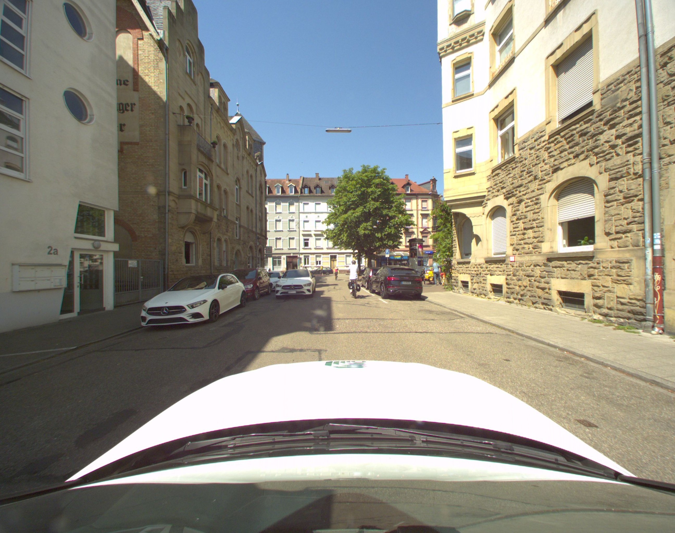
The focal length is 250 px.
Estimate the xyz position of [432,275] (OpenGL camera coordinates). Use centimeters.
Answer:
(679, -80, -1902)

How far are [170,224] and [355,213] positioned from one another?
13238 mm

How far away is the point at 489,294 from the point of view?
1085 centimetres

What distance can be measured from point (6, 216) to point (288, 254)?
43.9 meters

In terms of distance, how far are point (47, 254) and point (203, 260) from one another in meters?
9.10

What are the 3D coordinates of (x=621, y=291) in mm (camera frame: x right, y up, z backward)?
(6528, -620, -5897)

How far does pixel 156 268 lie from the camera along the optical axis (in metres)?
12.7

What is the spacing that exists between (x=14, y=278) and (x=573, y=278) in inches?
586

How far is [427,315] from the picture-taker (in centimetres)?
804

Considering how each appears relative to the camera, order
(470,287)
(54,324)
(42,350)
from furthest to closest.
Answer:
(470,287), (54,324), (42,350)

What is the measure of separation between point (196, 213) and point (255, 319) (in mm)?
9839

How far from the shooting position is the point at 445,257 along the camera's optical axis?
14494 mm

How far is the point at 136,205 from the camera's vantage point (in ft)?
41.8

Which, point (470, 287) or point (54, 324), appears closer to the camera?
point (54, 324)

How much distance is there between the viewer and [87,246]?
8.44 meters

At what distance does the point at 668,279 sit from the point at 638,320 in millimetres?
1021

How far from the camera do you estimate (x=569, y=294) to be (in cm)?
738

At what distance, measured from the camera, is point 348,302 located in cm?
1046

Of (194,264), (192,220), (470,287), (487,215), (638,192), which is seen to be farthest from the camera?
(194,264)

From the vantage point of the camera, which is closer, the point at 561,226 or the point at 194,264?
the point at 561,226

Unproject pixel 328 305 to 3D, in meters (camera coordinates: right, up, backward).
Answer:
(-0.52, -1.53, -9.65)

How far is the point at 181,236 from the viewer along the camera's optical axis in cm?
1394

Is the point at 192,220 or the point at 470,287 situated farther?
the point at 192,220
